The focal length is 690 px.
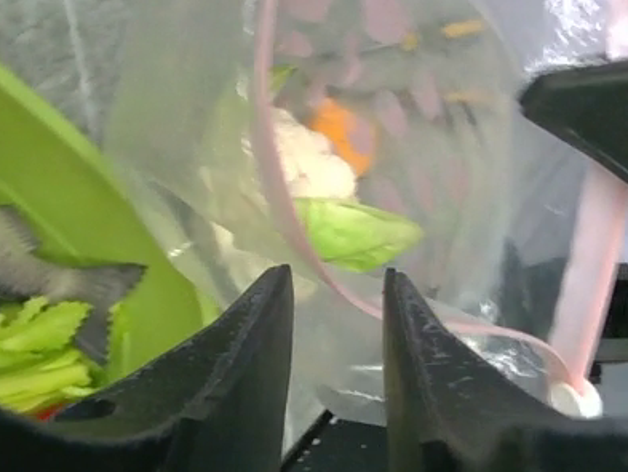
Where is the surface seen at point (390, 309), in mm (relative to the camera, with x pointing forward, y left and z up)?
(120, -14, -13)

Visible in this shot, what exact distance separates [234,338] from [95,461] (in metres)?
0.057

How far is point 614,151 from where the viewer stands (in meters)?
0.191

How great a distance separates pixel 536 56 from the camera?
195mm

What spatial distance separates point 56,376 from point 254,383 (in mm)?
265

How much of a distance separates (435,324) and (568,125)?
10.7cm

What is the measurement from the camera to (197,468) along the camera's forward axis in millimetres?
71

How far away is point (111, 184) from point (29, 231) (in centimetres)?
5.6

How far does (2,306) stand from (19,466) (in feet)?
1.049

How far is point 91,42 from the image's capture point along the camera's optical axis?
1.370 feet

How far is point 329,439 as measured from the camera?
0.470 m

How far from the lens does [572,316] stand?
21.4 centimetres

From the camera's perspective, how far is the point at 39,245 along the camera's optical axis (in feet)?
1.159

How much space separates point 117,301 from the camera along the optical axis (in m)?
0.361

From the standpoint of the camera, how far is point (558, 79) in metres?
0.184

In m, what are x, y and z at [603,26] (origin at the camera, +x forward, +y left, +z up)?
(0.183, -0.081, 0.058)

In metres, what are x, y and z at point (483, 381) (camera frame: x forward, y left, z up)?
(0.086, -0.021, -0.018)
